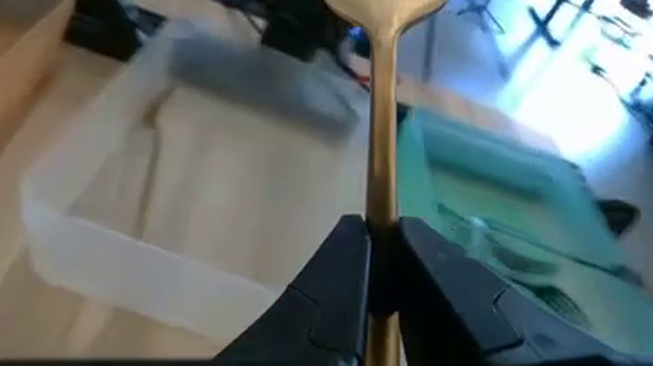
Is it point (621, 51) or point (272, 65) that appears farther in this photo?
point (621, 51)

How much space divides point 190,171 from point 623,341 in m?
0.36

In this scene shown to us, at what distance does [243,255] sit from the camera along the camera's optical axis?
1.280 ft

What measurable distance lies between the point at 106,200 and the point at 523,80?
345.9 cm

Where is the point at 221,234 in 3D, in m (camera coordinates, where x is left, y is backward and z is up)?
(0.074, -0.396, -0.036)

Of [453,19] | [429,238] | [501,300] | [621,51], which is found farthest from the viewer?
[621,51]

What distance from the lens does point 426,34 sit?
11.128 ft

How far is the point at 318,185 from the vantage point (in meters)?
0.48

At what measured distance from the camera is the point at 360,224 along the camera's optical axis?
102mm

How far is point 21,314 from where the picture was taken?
30.0 cm

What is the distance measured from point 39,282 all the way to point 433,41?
10.744 feet

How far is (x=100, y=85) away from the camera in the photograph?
1.523 ft

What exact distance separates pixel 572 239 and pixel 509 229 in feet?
0.19

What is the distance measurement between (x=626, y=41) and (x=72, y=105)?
477.1cm

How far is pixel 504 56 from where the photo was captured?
3.67 metres

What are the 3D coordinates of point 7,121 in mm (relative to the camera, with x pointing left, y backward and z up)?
(225, -391, 44)

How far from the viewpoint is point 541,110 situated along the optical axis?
10.523 feet

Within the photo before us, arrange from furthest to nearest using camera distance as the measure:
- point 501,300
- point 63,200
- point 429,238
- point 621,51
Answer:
1. point 621,51
2. point 63,200
3. point 429,238
4. point 501,300

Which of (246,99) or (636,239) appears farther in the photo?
(636,239)

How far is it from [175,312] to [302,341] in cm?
27.5

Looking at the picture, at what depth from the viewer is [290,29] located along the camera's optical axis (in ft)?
1.61

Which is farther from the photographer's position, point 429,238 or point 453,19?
point 453,19

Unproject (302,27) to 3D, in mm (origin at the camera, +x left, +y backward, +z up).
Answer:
(21, -487, 138)
